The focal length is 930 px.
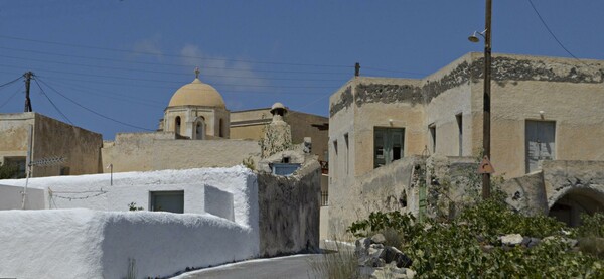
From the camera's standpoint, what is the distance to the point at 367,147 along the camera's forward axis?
3484cm

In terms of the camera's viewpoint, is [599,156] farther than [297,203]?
Yes

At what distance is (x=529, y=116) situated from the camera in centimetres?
3122

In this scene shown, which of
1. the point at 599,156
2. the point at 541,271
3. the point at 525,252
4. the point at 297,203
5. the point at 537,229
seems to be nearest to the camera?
the point at 541,271

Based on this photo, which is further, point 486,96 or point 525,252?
point 486,96

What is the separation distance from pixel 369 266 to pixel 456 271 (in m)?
3.21

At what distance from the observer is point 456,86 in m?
31.6

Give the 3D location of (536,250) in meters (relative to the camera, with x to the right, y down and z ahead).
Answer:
(3.70, 1.75, 14.66)

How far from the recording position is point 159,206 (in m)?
22.1

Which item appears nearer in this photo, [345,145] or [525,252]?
[525,252]

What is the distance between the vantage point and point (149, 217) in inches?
647

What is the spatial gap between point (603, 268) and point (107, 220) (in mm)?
7634

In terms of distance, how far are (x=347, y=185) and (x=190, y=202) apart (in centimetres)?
1536

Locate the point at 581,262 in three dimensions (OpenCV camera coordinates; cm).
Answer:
(368, 162, 1223)

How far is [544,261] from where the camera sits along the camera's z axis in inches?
516

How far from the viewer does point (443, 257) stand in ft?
44.2

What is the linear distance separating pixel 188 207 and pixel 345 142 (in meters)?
16.1

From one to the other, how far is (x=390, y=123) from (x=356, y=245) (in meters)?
17.0

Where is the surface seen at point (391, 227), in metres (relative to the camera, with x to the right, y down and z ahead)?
(1.99, 1.95, 20.72)

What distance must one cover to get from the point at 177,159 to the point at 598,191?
64.2ft

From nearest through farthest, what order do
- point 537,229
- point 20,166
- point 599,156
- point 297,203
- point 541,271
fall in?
point 541,271
point 537,229
point 297,203
point 599,156
point 20,166

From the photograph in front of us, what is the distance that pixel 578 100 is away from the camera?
3155cm

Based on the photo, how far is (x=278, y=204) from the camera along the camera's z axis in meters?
25.4
